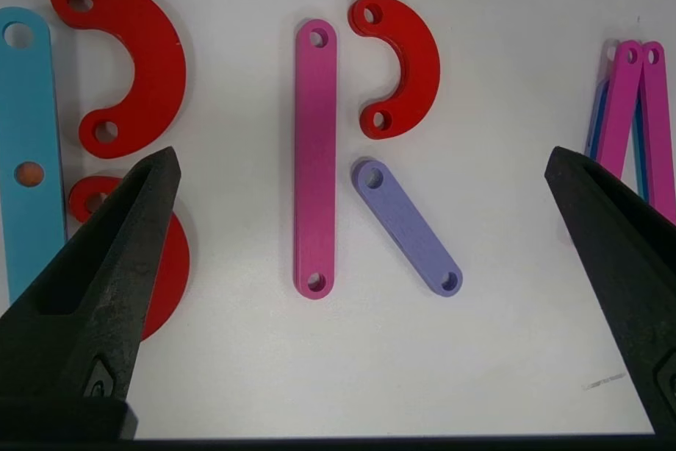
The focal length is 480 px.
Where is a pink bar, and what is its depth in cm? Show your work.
Position in the image: (316, 54)
Edge pixels: (313, 299), (316, 20)
Apparent size = √((316 - 313)² + (299 - 20)²) = 279 px
Real size ≈ 13.0 cm
Distance = focal length × real size / apparent size = 480 × 13.0 / 279 = 22.4 cm
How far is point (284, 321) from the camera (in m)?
0.23
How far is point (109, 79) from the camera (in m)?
0.19
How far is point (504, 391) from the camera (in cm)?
27.6
